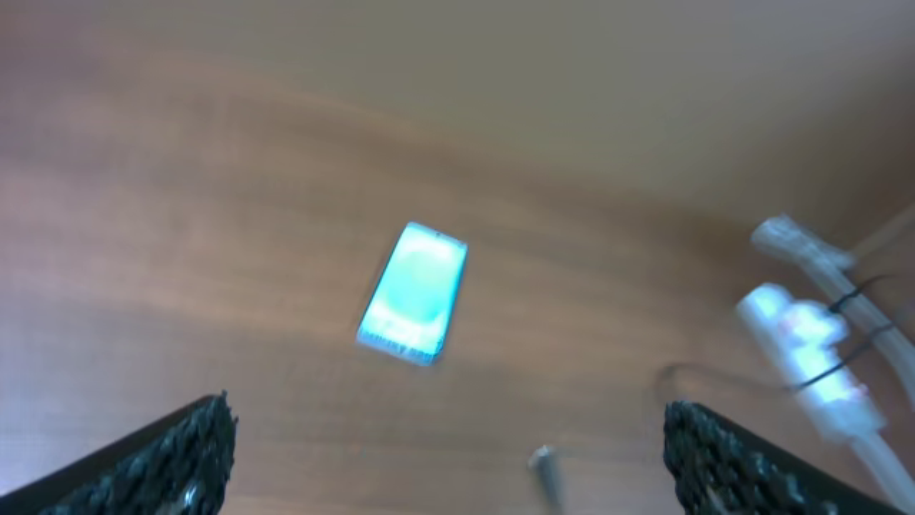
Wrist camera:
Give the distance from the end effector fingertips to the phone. approx 295 mm
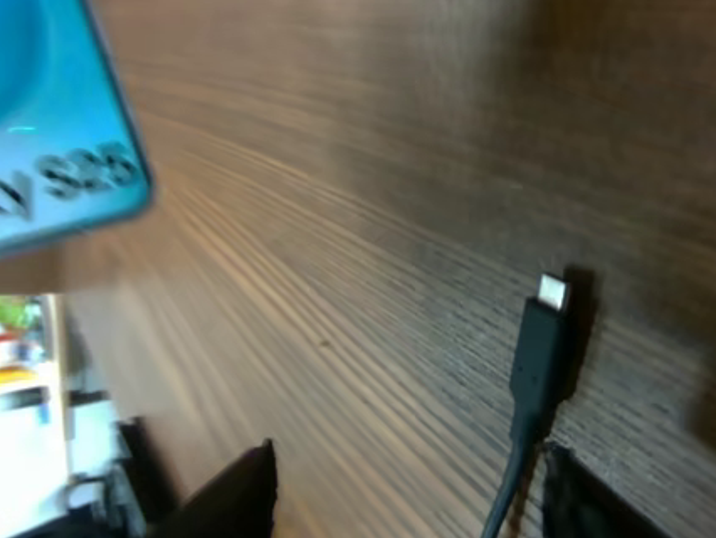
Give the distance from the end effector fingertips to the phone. approx 96 mm
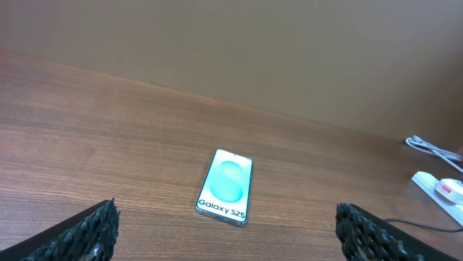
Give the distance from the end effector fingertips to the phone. approx 235 mm
